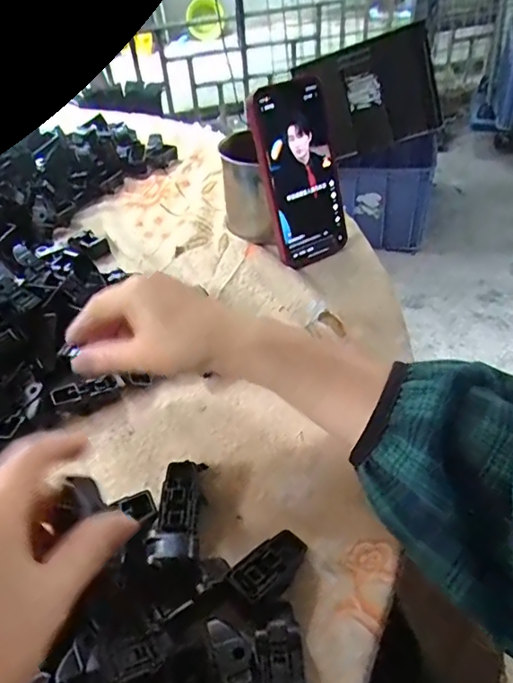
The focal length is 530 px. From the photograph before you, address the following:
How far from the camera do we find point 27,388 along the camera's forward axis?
1.259 feet

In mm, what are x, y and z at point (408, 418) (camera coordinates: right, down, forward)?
(85, 43, 295)

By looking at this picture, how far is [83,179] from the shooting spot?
65.3 centimetres

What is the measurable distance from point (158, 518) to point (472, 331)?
156.0 centimetres

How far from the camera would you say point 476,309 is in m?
1.75

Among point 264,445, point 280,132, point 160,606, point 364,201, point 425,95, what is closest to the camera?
point 160,606

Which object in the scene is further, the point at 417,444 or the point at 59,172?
the point at 59,172

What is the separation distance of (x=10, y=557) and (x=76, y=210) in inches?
19.82

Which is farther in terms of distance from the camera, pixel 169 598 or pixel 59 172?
pixel 59 172

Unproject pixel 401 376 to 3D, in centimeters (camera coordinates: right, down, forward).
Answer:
(8.8, 2.1, 32.1)

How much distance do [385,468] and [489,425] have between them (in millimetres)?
64

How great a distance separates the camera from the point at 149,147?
2.356ft

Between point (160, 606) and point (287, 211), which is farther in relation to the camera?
point (287, 211)

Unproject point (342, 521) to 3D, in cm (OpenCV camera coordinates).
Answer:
(5.1, 10.7, 31.3)

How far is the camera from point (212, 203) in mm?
612

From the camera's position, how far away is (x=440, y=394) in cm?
29.1

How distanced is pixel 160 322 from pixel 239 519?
13.0cm

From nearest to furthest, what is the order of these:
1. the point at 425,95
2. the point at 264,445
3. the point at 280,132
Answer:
the point at 264,445 < the point at 280,132 < the point at 425,95

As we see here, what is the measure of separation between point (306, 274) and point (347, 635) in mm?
321

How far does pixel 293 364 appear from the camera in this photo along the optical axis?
1.098ft

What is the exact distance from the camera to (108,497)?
1.105 ft

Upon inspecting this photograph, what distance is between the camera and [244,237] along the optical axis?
0.56 metres

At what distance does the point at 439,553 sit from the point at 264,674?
110 mm
